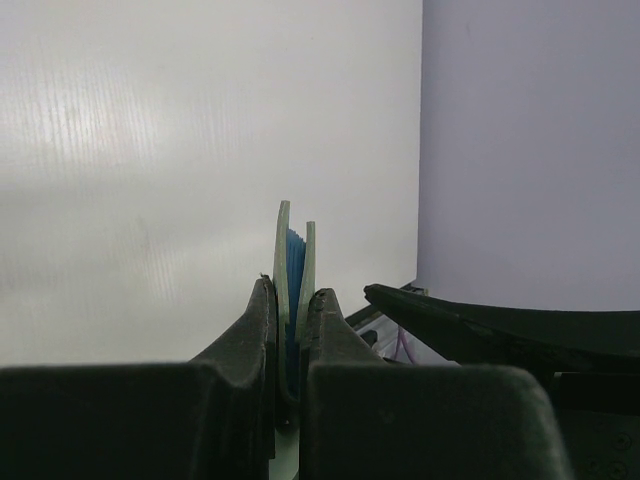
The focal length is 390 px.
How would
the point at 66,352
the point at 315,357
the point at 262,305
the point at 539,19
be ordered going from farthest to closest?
the point at 539,19 → the point at 66,352 → the point at 262,305 → the point at 315,357

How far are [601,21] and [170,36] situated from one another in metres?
0.600

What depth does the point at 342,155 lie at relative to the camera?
53.9cm

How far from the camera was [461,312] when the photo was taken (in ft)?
0.569

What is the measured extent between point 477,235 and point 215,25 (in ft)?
1.845

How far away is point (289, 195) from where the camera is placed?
0.463 m

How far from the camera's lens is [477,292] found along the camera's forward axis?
743 mm

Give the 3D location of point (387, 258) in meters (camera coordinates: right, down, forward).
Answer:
(0.112, 0.023, 0.677)

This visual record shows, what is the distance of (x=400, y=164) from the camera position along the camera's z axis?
26.55 inches

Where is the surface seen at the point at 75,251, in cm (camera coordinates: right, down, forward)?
(-18.2, 0.5, 28.6)

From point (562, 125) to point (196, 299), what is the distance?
603mm

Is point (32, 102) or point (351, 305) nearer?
point (32, 102)

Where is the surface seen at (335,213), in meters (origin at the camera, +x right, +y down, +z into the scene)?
(0.018, -0.043, 0.541)

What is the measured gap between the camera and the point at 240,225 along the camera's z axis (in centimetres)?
40.9

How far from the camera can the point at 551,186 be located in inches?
25.03

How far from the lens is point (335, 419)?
0.100 ft

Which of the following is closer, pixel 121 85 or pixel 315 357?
pixel 315 357

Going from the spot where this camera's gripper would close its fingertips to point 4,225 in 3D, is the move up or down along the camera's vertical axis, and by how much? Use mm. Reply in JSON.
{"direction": "up", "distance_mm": 31}

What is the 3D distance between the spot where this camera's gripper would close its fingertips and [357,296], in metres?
0.470

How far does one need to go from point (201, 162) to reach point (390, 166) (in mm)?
368

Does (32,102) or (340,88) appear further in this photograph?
(340,88)

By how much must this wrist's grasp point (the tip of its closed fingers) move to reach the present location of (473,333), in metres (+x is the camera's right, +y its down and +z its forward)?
(0.073, 0.020, 0.022)

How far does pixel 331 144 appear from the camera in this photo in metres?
0.515

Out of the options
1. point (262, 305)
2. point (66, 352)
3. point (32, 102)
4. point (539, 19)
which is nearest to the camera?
point (262, 305)

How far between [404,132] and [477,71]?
0.165 m

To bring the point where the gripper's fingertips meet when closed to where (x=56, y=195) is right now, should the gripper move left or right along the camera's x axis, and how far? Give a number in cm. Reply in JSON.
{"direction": "left", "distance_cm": 18.1}

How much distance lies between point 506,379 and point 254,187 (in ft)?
1.318
